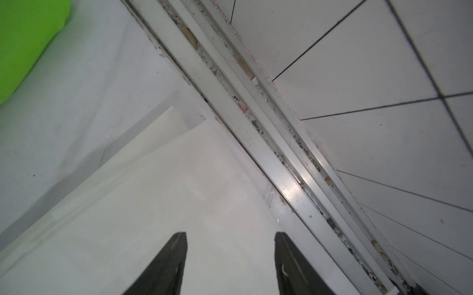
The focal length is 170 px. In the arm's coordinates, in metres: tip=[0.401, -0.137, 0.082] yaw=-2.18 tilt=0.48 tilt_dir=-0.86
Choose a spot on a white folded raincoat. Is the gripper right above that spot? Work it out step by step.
White folded raincoat: pixel (153, 204)
Spot straight below the gripper: (223, 203)
Error right in the image ≈ -0.064 m
Error up in the image ≈ 0.001 m
Image right, in the arm's axes = (cos(yaw), sin(yaw)) = (cos(-2.18), sin(-2.18)) = (-0.572, -0.820)
Image up, in the arm's axes = (-sin(yaw), cos(yaw)) = (0.820, -0.572)
Move = error right × image right + error up × image up = -0.064 × (-0.572, -0.820) + 0.001 × (0.820, -0.572) = (0.037, 0.052) m
New position = tip + move = (0.401, -0.137) + (0.037, 0.052) = (0.438, -0.085) m
Distance to move = √(0.037² + 0.052²) = 0.064 m
Lined up (within 0.02 m)? 0.064 ≥ 0.02, so no
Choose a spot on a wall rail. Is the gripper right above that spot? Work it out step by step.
Wall rail: pixel (289, 188)
Spot straight below the gripper: (223, 203)
Error right in the image ≈ 0.073 m
Error up in the image ≈ 0.009 m
Image right, in the arm's axes = (cos(yaw), sin(yaw)) = (cos(-2.18), sin(-2.18)) = (-0.572, -0.820)
Image up, in the arm's axes = (-sin(yaw), cos(yaw)) = (0.820, -0.572)
Move = error right × image right + error up × image up = 0.073 × (-0.572, -0.820) + 0.009 × (0.820, -0.572) = (-0.034, -0.065) m
New position = tip + move = (0.401, -0.137) + (-0.034, -0.065) = (0.367, -0.202) m
Distance to move = √((-0.034)² + (-0.065)²) = 0.073 m
Lined up (within 0.02 m)? 0.073 ≥ 0.02, so no
